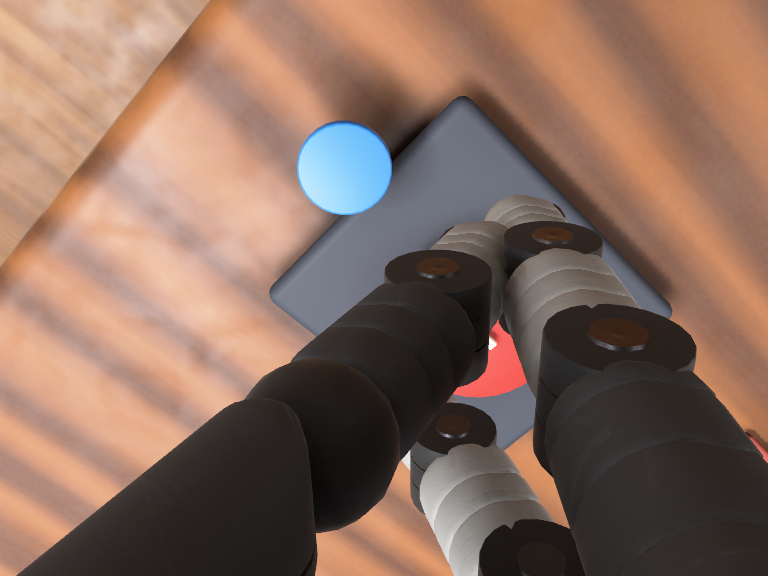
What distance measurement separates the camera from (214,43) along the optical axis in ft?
0.80

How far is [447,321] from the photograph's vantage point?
0.09 meters

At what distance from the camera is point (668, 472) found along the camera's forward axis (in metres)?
0.06

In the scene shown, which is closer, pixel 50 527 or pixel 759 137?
pixel 759 137

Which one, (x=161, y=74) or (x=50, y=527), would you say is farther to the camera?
(x=50, y=527)

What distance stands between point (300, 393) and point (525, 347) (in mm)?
35

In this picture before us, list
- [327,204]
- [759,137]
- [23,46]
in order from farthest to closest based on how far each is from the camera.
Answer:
[23,46]
[759,137]
[327,204]

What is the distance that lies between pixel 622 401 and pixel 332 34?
8.06 inches

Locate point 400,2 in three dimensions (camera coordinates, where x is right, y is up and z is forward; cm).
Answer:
(0.6, 10.0, 23.8)

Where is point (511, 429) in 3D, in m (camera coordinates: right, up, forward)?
(0.056, -0.063, 0.302)

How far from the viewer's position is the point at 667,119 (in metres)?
0.26

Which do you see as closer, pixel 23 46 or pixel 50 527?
pixel 50 527

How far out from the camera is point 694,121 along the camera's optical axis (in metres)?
0.26

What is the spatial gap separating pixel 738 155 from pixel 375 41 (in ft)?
0.48

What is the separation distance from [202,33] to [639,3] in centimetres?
15.5

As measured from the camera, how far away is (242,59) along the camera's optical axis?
0.24m

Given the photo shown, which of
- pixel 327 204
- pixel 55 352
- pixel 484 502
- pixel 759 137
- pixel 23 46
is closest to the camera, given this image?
pixel 484 502

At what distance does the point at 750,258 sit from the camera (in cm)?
28.6

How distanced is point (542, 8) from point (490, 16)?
0.02m

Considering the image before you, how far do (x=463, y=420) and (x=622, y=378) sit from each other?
58mm

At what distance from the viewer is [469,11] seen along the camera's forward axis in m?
0.24

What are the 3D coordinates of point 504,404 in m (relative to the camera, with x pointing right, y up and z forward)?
(0.052, -0.050, 0.296)

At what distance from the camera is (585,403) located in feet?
0.24
